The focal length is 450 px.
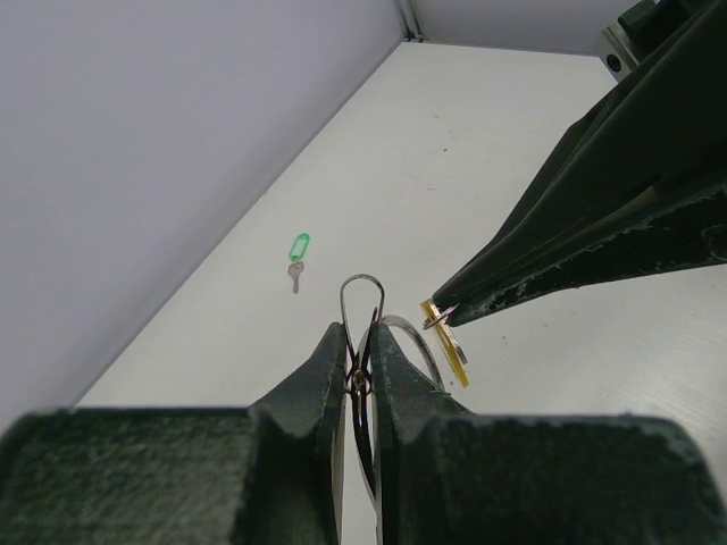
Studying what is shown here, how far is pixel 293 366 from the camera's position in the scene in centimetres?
55.4

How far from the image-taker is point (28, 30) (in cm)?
50.2

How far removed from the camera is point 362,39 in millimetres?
823

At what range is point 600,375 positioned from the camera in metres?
0.409

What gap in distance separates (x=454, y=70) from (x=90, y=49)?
0.530 meters

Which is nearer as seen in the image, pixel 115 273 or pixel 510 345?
pixel 510 345

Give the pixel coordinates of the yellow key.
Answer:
[453, 351]

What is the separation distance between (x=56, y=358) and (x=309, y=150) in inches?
20.32

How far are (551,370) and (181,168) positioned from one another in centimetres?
58.7

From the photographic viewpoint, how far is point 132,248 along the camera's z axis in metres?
0.675

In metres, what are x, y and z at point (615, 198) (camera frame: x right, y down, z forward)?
(0.057, -0.018, 0.100)

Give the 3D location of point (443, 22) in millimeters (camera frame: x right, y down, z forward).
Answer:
(149, -477, 826)

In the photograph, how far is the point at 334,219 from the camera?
2.178 feet

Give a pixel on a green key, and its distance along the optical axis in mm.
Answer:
(298, 252), 655 mm

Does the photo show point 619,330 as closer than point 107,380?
Yes

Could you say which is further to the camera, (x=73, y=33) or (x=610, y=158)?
(x=73, y=33)

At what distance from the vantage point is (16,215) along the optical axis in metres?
0.559

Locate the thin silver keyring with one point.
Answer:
[362,294]

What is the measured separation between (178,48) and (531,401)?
2.083ft

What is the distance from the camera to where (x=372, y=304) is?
55.5 centimetres
